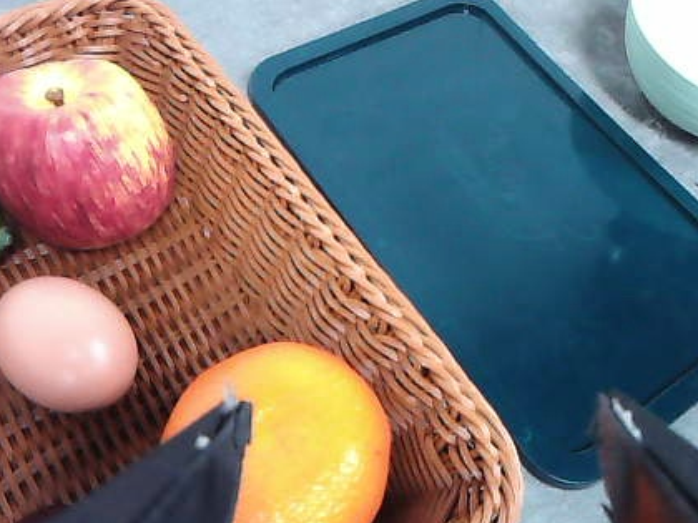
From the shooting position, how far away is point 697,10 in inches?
18.50

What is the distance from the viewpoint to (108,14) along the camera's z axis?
355 mm

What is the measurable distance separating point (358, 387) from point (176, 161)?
0.16 metres

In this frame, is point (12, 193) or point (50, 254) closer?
point (12, 193)

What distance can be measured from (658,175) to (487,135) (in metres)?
0.09

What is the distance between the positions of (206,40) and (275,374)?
0.24 m

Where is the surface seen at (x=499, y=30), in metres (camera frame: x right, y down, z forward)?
(0.090, -0.138, 0.441)

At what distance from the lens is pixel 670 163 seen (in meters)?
0.40

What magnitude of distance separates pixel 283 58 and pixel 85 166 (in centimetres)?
15.7

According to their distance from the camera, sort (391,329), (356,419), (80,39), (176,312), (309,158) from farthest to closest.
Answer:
1. (309,158)
2. (80,39)
3. (176,312)
4. (391,329)
5. (356,419)

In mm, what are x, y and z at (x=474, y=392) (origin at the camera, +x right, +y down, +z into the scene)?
(43, 46, 260)

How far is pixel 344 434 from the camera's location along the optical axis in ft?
0.80

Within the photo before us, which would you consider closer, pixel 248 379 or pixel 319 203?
pixel 248 379

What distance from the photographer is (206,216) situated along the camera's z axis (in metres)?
0.35

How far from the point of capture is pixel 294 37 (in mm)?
436

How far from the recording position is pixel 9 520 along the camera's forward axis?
0.944ft

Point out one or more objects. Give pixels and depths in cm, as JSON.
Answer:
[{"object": "wicker basket", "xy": [361, 321], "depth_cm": 28.6}, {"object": "egg", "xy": [63, 342], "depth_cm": 28.0}, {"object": "dark tray", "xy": [519, 213], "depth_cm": 37.6}, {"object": "red apple", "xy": [73, 153], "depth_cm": 29.0}]

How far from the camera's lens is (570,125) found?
1.337 feet
